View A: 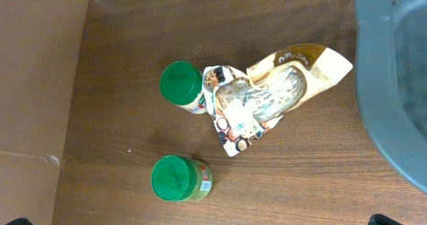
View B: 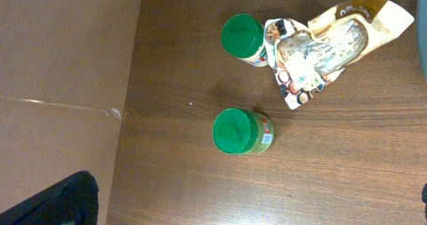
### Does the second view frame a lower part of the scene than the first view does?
yes

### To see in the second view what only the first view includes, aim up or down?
up

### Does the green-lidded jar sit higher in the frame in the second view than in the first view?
yes

